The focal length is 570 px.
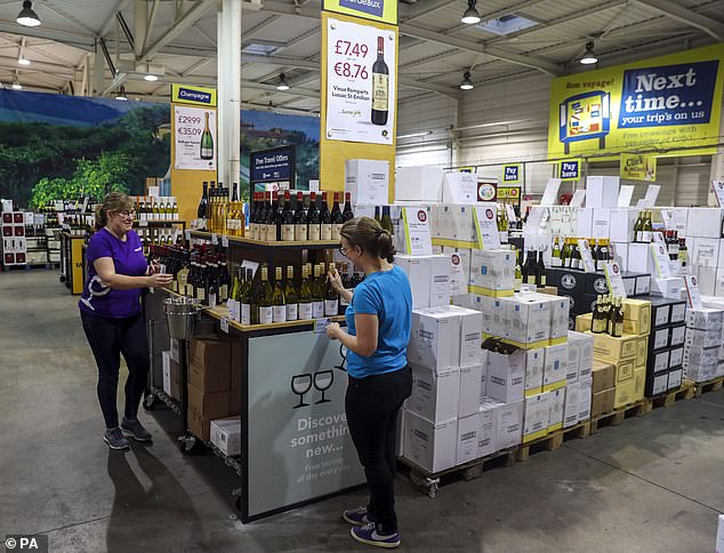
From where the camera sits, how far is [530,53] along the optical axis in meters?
12.1

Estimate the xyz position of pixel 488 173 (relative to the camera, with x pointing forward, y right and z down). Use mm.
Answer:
(14695, 3239, -2653)

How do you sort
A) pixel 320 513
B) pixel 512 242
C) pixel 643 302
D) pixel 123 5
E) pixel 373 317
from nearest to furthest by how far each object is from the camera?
pixel 373 317 < pixel 320 513 < pixel 643 302 < pixel 512 242 < pixel 123 5

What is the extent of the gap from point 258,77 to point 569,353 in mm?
13968

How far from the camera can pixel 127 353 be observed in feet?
12.0

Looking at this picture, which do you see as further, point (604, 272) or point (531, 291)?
point (604, 272)

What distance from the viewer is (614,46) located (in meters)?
11.4

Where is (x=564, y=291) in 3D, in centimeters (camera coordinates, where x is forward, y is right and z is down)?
(534, 189, 14)

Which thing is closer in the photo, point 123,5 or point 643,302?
point 643,302

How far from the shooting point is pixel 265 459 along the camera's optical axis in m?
2.90

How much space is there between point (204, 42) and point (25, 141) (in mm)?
6059

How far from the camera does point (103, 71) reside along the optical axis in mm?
12602

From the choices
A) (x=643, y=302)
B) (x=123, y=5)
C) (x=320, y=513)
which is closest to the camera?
(x=320, y=513)

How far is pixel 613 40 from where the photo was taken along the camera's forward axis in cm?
1105

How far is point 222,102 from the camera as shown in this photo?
22.8 ft

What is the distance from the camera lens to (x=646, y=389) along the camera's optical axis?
4758 mm

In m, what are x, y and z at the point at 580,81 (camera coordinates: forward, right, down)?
(12.04, 4.60, -4.09)

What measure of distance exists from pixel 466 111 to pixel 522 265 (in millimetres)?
10908

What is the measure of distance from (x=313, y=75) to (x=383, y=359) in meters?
13.8

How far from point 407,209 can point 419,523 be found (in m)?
1.77

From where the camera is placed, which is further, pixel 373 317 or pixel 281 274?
pixel 281 274

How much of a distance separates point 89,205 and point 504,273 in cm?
997

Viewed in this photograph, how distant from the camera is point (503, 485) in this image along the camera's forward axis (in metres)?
3.42
